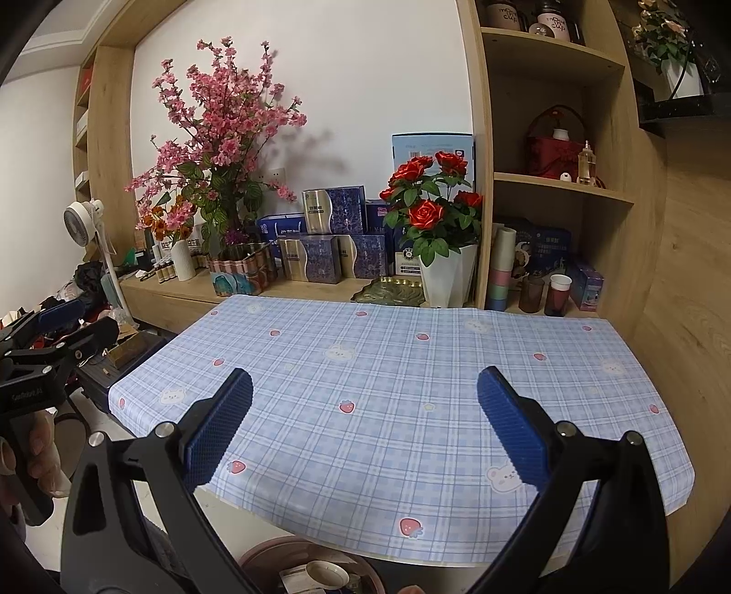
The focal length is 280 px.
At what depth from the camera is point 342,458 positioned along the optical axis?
0.349 meters

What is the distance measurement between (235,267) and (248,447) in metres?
0.685

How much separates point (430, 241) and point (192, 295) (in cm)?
98.0

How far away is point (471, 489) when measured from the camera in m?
0.282

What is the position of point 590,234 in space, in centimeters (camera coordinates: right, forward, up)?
(75.4, 70.9, 19.6)

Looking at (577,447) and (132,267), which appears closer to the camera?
(577,447)

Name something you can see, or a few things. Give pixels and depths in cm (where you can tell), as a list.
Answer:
- fan [82, 224]
- pink blossom vase [219, 160]: 86.8 cm
- round brownish bin [262, 562]
- green leaf tray [393, 293]: 88.8 cm
- red rose pot [439, 238]: 63.5 cm

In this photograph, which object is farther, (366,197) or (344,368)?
(366,197)

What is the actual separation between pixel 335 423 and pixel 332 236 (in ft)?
2.234

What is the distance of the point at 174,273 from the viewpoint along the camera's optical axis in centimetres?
123.3

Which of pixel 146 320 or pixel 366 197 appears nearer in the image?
pixel 366 197

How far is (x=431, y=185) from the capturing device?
0.586 meters

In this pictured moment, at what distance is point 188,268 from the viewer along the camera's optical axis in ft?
3.883

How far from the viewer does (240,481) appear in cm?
30.4

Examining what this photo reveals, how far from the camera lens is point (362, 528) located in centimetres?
25.0

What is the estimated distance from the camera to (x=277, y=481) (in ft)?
1.016

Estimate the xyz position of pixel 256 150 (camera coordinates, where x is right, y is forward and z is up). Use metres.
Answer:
(-0.483, 1.065, 0.630)

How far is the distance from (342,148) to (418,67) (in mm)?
443
